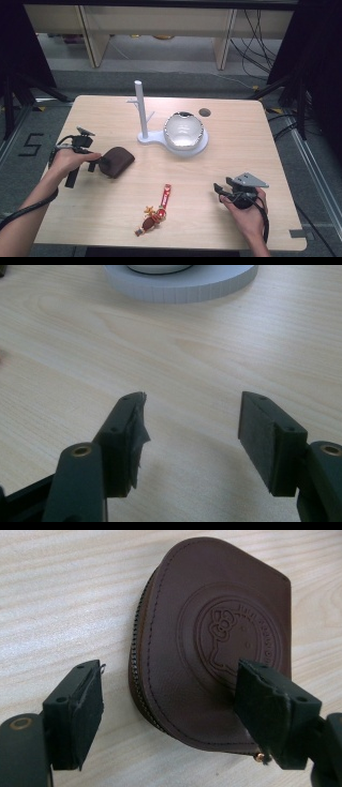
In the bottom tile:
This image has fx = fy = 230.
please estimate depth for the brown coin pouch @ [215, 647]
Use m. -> Approx. 0.116 metres.
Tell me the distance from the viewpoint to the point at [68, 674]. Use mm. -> Approx. 80 millimetres.
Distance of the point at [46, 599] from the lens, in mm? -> Approx. 116 millimetres.
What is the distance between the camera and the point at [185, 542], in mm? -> Approx. 120 millimetres.
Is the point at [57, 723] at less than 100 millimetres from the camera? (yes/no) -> Yes.
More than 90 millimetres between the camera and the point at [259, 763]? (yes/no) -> Yes.
